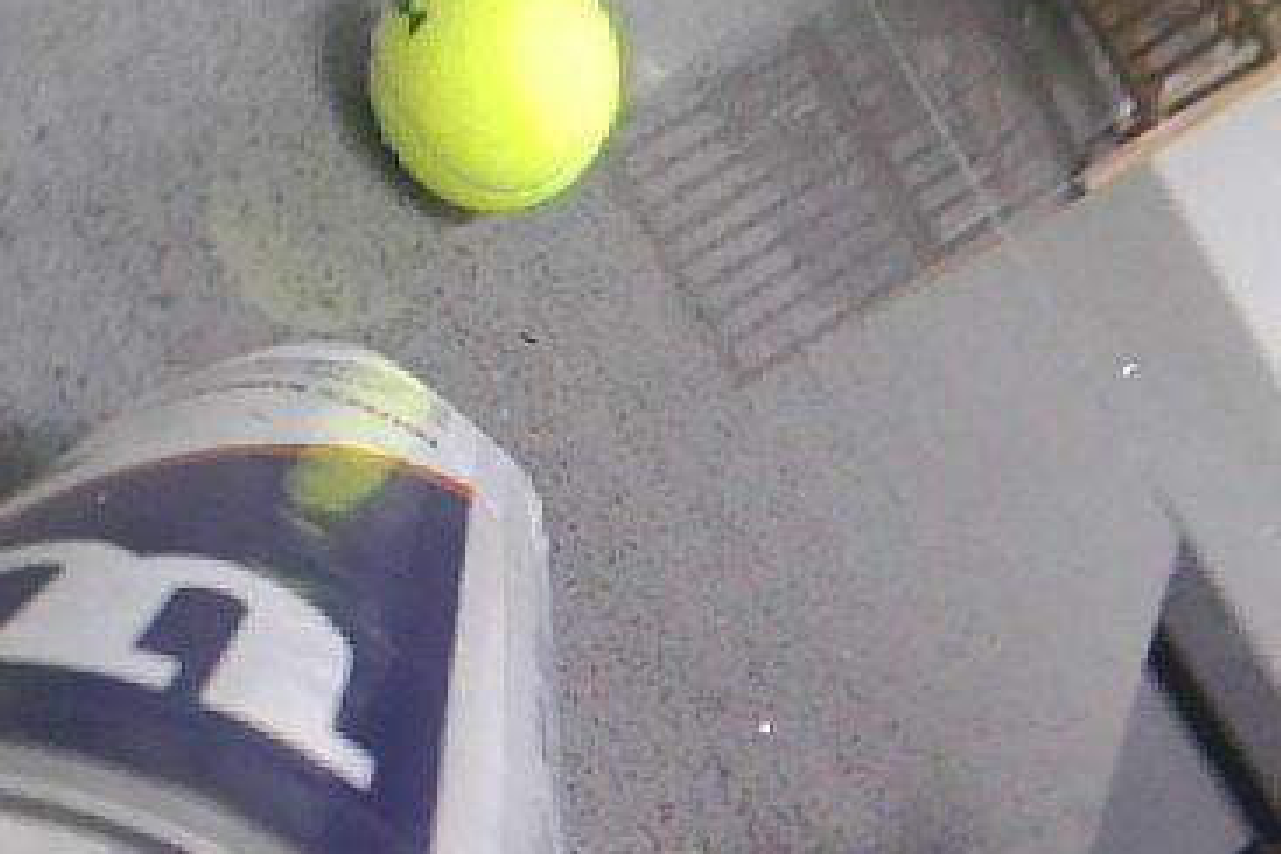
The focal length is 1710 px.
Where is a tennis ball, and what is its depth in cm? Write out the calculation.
Pixel: (495, 78)
Edges: (372, 75), (617, 75)
Apparent size = 617 - 372 = 245 px
Actual size ≈ 6.3 cm
Distance from the camera = focal length · actual size / apparent size = 1710 · 6.3 / 245 = 44.0 cm
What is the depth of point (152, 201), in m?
0.377
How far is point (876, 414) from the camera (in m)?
0.674
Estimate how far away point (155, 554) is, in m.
0.128
